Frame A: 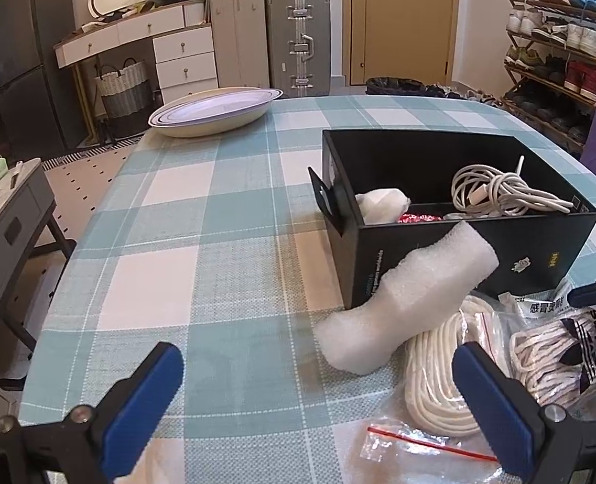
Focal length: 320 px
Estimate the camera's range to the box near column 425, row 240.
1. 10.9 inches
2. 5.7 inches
2
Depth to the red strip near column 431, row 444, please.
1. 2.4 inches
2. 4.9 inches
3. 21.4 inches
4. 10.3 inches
2
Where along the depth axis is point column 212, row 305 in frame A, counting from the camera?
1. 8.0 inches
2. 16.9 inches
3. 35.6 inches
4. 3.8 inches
1
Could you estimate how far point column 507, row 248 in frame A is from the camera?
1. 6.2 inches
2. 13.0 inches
1
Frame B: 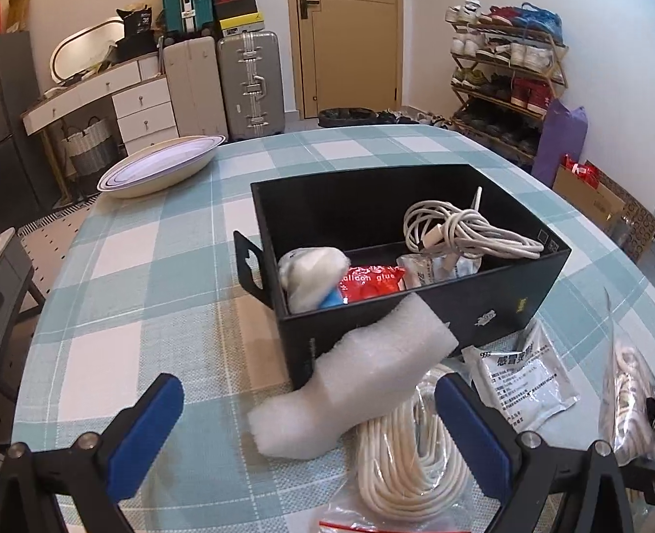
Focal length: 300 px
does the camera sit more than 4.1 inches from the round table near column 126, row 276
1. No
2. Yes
2
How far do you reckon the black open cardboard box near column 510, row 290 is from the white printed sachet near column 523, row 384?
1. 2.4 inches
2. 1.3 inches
1
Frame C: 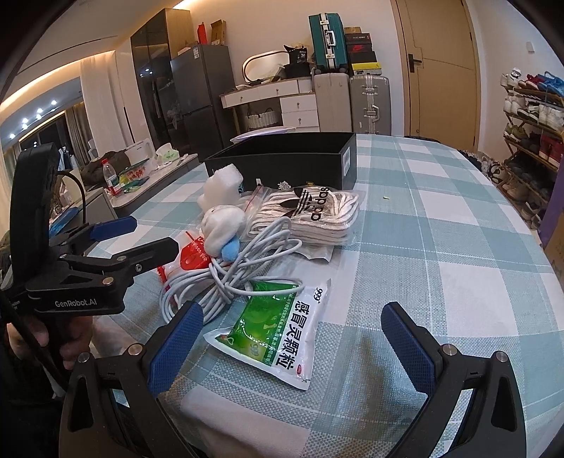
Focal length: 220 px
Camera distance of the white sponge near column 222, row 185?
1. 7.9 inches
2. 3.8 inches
1
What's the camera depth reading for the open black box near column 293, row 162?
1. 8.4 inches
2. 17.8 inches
1
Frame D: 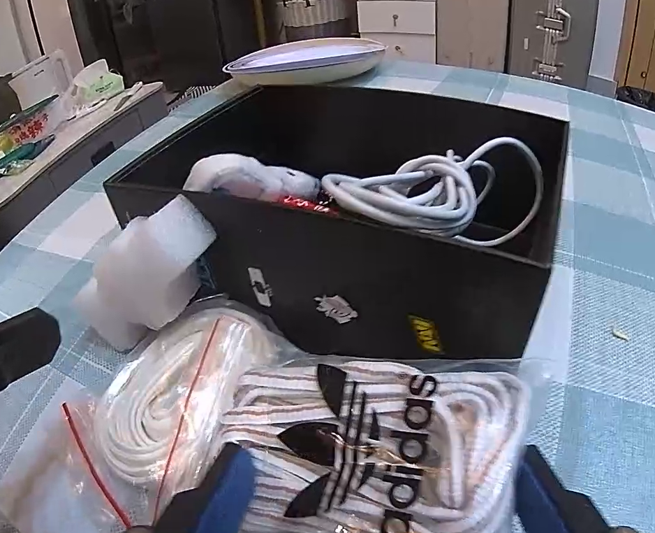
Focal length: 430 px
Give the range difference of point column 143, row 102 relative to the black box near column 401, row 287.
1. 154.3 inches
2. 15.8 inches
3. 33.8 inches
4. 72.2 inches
3
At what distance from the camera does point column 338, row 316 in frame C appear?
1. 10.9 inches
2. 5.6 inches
2
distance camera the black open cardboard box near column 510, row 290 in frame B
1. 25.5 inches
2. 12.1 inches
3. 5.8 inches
3
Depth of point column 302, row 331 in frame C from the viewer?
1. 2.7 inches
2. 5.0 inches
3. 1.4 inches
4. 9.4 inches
2
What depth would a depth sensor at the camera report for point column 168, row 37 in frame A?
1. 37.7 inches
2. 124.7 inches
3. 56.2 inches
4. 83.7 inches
3
